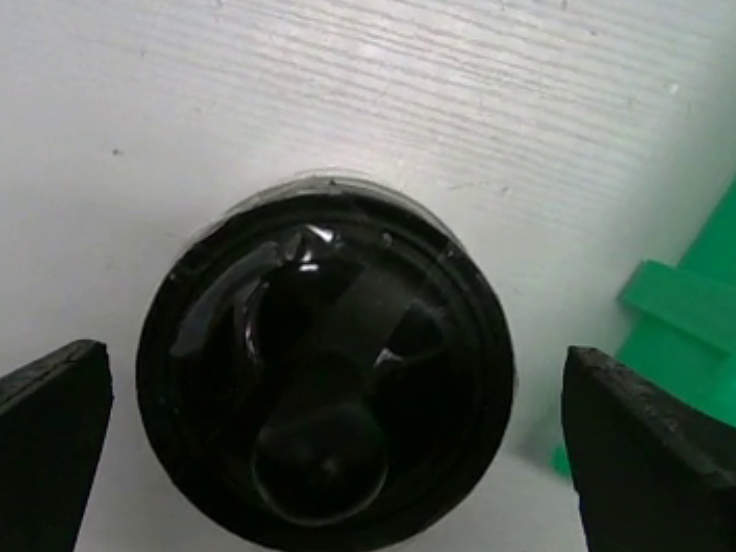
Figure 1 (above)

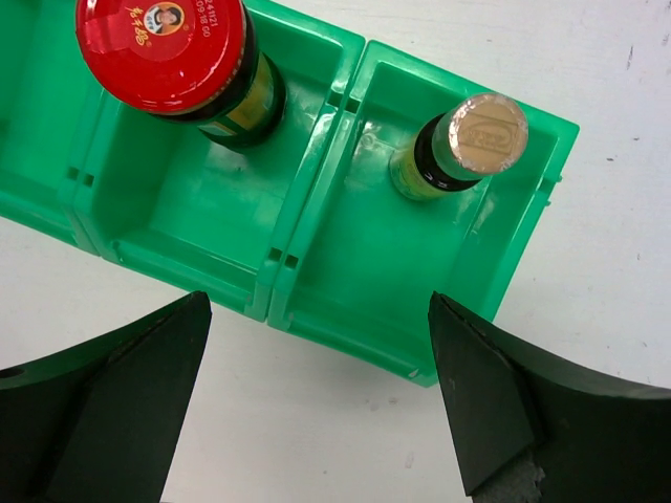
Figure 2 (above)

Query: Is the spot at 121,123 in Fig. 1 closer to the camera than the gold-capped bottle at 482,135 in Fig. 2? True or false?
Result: False
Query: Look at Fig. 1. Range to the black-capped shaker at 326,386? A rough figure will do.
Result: 0.11 m
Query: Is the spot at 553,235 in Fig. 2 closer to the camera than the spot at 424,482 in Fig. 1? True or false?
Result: False
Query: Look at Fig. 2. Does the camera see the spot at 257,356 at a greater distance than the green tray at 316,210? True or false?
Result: True
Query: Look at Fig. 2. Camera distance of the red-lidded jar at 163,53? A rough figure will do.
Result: 0.16 m
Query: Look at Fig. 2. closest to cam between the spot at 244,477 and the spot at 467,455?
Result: The spot at 467,455
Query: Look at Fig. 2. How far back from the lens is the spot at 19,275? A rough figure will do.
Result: 0.32 m
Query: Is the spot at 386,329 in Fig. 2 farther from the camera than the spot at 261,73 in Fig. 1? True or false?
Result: True
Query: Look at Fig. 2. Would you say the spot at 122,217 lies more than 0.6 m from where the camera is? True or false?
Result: False
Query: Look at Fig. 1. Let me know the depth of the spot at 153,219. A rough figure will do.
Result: 0.24 m
